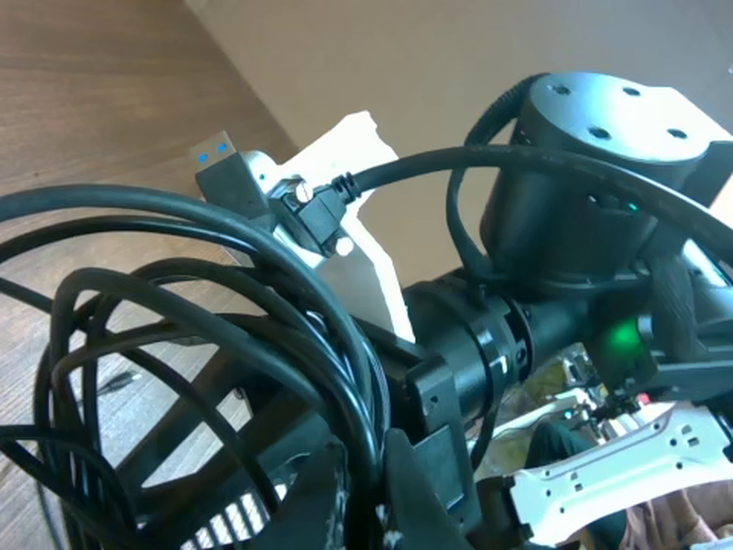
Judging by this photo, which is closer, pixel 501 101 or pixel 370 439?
pixel 370 439

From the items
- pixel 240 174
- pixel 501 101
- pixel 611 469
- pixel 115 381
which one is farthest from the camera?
pixel 611 469

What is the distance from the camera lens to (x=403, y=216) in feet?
3.070

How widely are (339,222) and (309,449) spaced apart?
65mm

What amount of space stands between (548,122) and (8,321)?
363 mm

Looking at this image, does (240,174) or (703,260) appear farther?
(703,260)

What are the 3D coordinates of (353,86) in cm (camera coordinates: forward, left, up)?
(85.8, 2.2, 32.7)

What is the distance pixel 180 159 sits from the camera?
0.600 m

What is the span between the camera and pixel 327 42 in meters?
0.836

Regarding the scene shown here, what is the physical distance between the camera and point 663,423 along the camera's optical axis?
0.414m

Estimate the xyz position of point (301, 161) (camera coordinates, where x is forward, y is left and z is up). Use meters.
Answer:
(0.142, 0.019, 0.033)

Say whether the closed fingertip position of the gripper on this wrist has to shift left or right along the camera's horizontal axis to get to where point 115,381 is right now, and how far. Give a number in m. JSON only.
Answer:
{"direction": "left", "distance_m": 0.192}

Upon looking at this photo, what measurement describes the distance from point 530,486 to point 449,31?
0.680 meters

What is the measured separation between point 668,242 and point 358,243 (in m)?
0.118

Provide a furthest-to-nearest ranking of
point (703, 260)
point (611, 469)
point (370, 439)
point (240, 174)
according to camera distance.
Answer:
point (611, 469), point (703, 260), point (240, 174), point (370, 439)

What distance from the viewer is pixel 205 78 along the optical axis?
0.759 m

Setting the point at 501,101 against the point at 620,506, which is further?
the point at 620,506

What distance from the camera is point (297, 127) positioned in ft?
2.954

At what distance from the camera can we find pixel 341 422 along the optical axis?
0.089m

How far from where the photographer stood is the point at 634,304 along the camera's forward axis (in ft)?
0.657

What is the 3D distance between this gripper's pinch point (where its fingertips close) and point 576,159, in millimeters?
92

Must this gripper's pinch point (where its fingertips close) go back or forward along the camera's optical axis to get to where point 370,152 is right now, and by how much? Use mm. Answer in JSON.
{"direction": "forward", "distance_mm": 52}

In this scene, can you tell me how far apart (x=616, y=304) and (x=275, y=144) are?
0.736 meters

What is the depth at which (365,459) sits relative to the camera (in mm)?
86

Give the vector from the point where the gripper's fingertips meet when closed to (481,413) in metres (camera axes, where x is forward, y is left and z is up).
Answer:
(0.087, -0.043, -0.017)

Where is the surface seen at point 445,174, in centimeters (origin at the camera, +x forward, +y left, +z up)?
(89.0, -14.1, 18.0)

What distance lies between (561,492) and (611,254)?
0.361 meters
